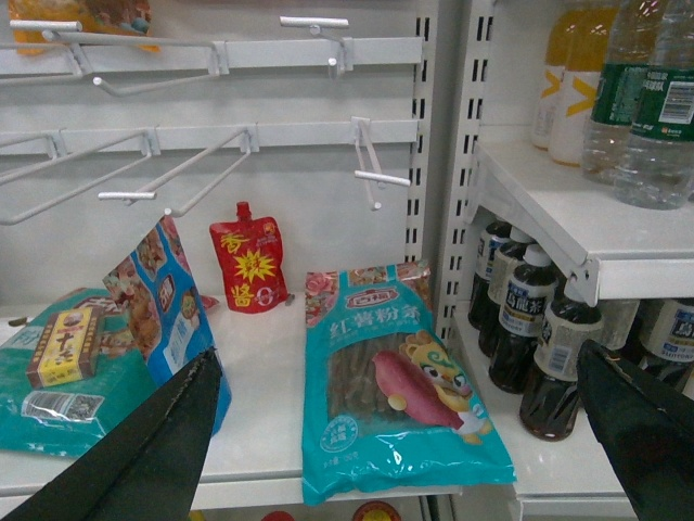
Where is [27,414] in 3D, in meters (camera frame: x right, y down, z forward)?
(-0.327, 0.143, 0.435)

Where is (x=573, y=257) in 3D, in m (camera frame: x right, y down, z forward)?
(0.172, -0.010, 0.343)

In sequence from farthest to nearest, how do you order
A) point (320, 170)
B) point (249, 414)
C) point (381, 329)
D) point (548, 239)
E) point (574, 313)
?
point (320, 170), point (381, 329), point (249, 414), point (574, 313), point (548, 239)

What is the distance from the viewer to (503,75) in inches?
23.00

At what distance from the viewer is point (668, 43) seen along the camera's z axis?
0.348 m

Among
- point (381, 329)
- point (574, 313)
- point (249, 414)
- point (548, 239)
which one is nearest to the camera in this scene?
point (548, 239)

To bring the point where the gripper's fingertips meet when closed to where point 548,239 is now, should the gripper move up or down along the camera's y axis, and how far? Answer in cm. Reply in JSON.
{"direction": "up", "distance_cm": 5.1}

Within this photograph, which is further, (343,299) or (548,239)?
(343,299)

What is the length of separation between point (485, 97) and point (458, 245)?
23.0cm

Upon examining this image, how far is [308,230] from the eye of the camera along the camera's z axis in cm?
67.9

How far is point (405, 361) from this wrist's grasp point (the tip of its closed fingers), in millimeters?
416

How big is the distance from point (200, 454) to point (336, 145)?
1.867 feet

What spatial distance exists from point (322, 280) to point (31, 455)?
16.42 inches

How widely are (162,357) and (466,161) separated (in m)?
0.484

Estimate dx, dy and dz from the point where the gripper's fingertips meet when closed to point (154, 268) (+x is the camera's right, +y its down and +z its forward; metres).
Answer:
(-0.195, -0.025, 0.307)

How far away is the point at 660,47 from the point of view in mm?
353

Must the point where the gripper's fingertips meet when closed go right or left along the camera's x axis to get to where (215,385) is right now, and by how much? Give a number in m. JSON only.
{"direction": "left", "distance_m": 0.041}

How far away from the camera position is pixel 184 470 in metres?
0.083

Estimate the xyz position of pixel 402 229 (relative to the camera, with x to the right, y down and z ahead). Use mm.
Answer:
(76, -66, 697)

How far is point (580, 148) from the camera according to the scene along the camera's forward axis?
0.495 metres

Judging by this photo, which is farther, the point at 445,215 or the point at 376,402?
the point at 445,215

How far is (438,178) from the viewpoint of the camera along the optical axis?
0.680 m

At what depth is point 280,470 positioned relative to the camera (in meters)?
0.434

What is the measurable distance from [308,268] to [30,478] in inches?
16.78

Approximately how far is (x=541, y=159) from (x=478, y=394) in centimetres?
32.5

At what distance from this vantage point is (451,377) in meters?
0.501

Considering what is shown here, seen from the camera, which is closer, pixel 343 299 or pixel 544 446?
pixel 544 446
